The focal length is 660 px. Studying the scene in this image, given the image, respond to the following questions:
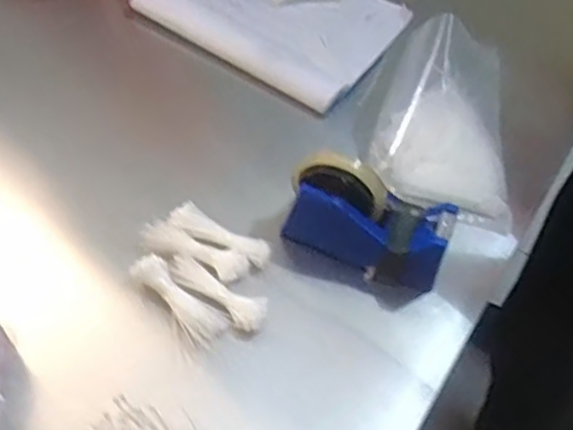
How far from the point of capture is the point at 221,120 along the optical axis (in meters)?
1.293

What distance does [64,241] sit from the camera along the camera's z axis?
3.989 ft

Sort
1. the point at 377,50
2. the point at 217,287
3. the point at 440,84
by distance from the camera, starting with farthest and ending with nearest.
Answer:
the point at 377,50 > the point at 440,84 > the point at 217,287

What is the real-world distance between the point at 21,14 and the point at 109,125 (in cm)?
26.2

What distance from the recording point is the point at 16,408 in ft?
1.931

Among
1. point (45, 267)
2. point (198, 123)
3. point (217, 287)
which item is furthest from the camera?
point (198, 123)

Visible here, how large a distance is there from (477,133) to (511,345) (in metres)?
0.581

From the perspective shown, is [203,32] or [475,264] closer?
[203,32]

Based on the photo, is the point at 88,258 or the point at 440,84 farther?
the point at 88,258

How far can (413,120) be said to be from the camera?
2.363 feet

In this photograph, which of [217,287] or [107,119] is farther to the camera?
[107,119]

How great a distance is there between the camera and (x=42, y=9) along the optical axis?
1047 millimetres

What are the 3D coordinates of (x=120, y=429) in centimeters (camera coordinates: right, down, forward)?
(-13.9, 18.0, 55.7)

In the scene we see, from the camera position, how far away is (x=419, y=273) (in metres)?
0.641

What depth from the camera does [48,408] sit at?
1.151 metres

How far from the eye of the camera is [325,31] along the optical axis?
32.89 inches

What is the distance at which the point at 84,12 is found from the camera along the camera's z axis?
1.079 metres

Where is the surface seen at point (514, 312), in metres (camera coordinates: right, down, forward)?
(0.385, 0.165, 1.149)

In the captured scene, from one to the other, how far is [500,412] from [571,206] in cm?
43.5

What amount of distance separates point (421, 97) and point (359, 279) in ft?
0.682

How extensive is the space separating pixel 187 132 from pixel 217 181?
11.9 centimetres

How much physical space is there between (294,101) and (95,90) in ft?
1.817

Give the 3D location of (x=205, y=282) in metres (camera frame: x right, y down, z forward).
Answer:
(-0.077, 0.064, 0.630)
